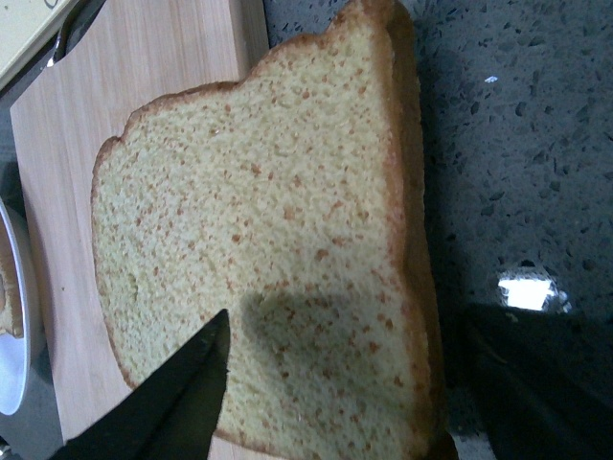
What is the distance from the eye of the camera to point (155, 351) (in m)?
0.14

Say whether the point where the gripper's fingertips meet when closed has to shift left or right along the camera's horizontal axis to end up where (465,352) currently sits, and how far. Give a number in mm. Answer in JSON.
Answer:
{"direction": "right", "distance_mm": 33}

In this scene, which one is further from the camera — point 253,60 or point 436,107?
point 253,60

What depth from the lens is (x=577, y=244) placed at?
81mm

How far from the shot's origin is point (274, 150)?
97 millimetres

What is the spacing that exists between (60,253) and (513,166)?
0.833ft

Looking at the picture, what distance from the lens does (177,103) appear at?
117 mm

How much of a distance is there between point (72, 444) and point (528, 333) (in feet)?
0.31

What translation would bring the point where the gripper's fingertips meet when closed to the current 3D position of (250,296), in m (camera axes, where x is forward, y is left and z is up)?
(0.007, 0.024, 0.005)

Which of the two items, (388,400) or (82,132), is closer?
(388,400)

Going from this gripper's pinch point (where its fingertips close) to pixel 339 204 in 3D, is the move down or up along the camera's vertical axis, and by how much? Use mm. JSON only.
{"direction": "up", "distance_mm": 29}

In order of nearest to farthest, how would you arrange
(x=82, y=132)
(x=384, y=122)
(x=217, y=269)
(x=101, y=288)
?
(x=384, y=122)
(x=217, y=269)
(x=101, y=288)
(x=82, y=132)

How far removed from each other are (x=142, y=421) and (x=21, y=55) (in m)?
0.29

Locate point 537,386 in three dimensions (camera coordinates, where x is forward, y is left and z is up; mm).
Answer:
(74, -45, -30)

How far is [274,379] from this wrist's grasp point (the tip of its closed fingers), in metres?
0.02

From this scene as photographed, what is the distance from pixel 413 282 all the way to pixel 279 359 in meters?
0.04

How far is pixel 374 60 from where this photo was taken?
3.09 inches

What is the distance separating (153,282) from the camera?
0.14 metres

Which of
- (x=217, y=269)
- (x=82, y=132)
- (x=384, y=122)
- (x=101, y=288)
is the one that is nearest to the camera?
(x=384, y=122)

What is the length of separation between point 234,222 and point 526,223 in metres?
0.07

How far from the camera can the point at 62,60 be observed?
0.20 meters

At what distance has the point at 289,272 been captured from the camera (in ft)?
0.32

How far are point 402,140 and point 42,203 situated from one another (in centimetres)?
25.8

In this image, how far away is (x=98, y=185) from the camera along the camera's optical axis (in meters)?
0.15

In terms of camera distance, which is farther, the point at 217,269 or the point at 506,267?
the point at 217,269

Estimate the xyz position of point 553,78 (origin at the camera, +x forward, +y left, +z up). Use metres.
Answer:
(0.081, -0.053, 0.033)

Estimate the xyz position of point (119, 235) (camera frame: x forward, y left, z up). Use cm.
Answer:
(14.8, 7.3, 0.0)
